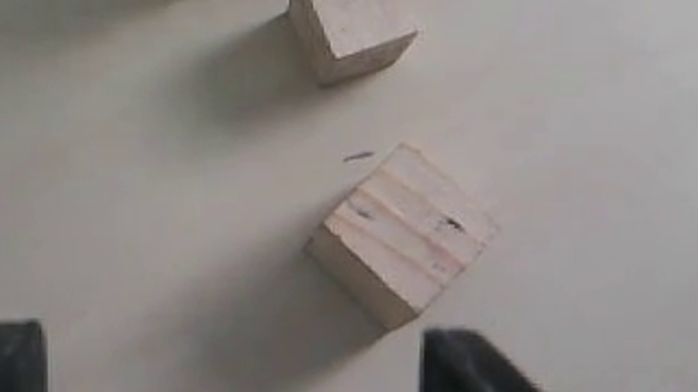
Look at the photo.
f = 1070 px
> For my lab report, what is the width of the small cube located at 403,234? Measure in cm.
Maybe 6.0 cm.
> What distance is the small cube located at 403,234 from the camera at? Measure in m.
The depth is 0.403 m.
